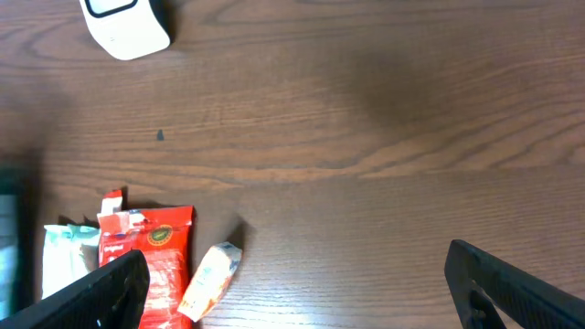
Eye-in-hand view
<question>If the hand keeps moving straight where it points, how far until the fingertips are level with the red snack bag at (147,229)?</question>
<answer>21.5 centimetres</answer>
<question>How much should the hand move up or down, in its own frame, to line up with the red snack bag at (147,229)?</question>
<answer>down 14.8 centimetres</answer>
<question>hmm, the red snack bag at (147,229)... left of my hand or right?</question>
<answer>left</answer>
